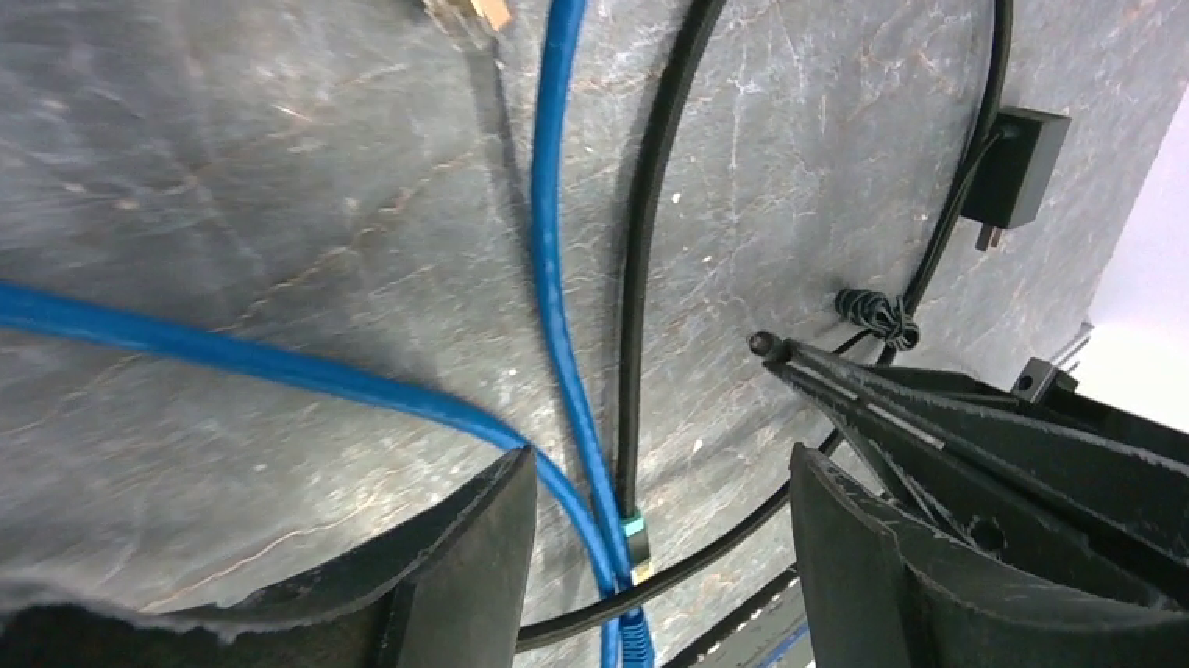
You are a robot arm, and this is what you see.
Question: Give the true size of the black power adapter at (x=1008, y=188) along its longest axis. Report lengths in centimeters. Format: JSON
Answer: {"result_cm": 6.5}

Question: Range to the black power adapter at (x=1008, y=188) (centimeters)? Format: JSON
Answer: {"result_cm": 29.8}

